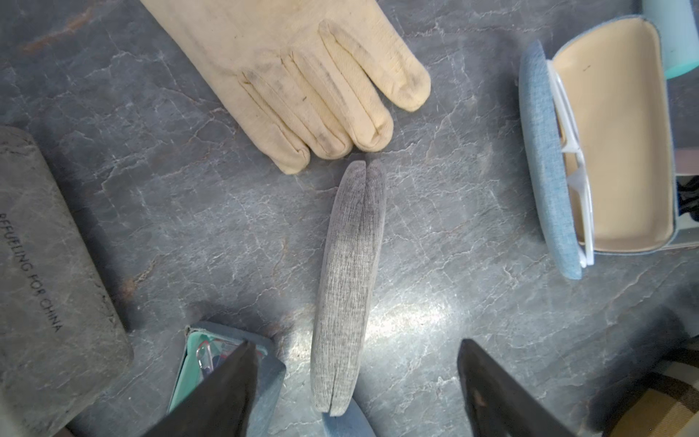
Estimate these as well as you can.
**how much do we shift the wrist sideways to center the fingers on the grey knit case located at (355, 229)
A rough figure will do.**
2 mm right

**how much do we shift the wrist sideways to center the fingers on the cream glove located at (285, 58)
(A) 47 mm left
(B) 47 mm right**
(A)

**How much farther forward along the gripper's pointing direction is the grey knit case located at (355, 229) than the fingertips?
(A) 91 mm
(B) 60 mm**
(B)

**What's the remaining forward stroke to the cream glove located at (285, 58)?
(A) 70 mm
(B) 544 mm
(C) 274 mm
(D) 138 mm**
(D)

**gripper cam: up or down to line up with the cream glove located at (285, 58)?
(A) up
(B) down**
(A)

